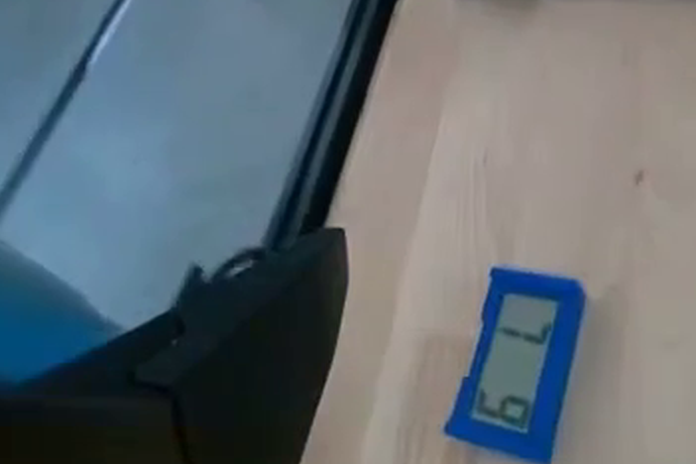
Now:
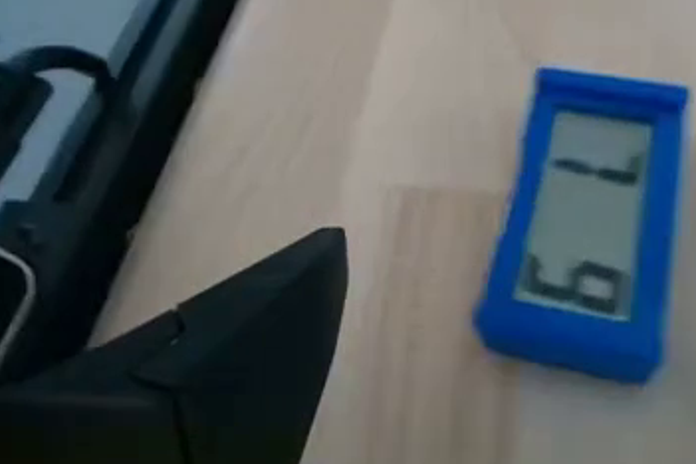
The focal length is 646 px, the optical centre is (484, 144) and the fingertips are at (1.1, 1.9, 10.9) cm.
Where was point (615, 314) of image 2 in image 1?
[522, 428]
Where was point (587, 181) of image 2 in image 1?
[517, 342]
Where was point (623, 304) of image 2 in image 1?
[526, 421]
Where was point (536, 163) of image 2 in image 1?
[489, 331]
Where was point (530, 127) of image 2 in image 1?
[486, 306]
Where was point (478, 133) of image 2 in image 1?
[470, 298]
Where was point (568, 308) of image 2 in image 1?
[498, 423]
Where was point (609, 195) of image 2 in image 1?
[528, 351]
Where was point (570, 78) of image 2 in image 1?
[510, 274]
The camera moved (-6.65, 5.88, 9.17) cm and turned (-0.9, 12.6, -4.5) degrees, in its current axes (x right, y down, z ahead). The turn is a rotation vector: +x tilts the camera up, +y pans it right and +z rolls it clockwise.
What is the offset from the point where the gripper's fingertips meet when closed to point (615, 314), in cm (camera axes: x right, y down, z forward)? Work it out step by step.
Same point in image 1: (522, 428)
Lens distortion: small
Without the rotation = (522, 428) rotated by (0.9, -12.6, 4.5) degrees = (357, 417)
Disparity in x = 357 - 615 = -258 px
Pixels from centre = 357 - 484 = -127 px
Depth = (focal length × move right - pixels from centre × move ahead) / disparity = (646 × (-6.65) - (-127) × 9.17) / (-258) = (-4295.9 - (-1164.59)) / (-258) = -3131.31 / (-258) = 12.1 cm
Right of the camera = (x - centre x) × depth / focal length = (615 - 484) × 12.1 / 646 = 2.5 cm
Down from the camera = (y - centre y) × depth / focal length = (314 - 144) × 12.1 / 646 = 3.2 cm
From the fingertips = (right, down, depth) - fingertips = (2.5, 3.2, 12.1) - (1.1, 1.9, 10.9) = (1.4, 1.3, 1.2) cm
Between the fingers? maybe
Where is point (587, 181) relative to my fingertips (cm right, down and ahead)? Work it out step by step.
Same point in image 1: (517, 342)
Lens distortion: small
Without the rotation = (517, 342) rotated by (0.9, -12.6, 4.5) degrees = (359, 330)
Disparity in x = 359 - 587 = -228 px
Pixels from centre = 359 - 484 = -125 px
Depth = (focal length × move right - pixels from centre × move ahead) / disparity = (646 × (-6.65) - (-125) × 9.17) / (-228) = (-4295.9 - (-1146.25)) / (-228) = -3149.65 / (-228) = 13.8 cm
Right of the camera = (x - centre x) × depth / focal length = (587 - 484) × 13.8 / 646 = 2.2 cm
Down from the camera = (y - centre y) × depth / focal length = (181 - 144) × 13.8 / 646 = 0.8 cm
From the fingertips = (right, down, depth) - fingertips = (2.2, 0.8, 13.8) - (1.1, 1.9, 10.9) = (1.1, -1.1, 2.9) cm
Between the fingers? no
